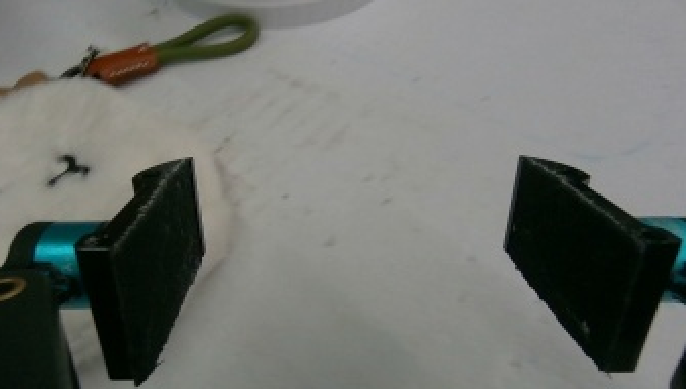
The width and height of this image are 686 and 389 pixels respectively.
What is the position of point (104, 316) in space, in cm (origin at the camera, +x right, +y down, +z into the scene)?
(-3.9, 2.0, 6.9)

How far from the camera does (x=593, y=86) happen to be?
0.243 meters

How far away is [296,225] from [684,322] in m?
0.146

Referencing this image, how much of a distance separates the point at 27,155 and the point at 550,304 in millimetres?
205

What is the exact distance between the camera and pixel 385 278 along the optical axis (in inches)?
6.71

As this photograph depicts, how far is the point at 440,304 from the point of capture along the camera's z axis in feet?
0.537

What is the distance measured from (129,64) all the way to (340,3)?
0.447 feet

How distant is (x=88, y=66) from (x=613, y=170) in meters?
0.273

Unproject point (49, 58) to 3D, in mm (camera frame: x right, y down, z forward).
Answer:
(-184, -86, 269)

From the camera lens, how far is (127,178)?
17.8 cm

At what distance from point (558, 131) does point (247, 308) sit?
169mm

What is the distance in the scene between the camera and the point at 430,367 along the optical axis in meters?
0.149

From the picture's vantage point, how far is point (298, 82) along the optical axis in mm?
249

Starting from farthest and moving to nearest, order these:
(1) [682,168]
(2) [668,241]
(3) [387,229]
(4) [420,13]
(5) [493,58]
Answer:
(4) [420,13] > (5) [493,58] > (1) [682,168] > (3) [387,229] > (2) [668,241]

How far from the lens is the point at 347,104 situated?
236mm

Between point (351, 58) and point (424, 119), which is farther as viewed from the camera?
point (351, 58)

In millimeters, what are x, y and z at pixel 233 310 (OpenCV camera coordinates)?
(-41, 43, 161)

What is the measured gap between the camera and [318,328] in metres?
0.157

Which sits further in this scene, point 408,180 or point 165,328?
point 408,180

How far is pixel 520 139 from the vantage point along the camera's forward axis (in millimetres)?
219

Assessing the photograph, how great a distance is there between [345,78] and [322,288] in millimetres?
131

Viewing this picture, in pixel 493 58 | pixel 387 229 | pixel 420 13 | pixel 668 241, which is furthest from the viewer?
pixel 420 13
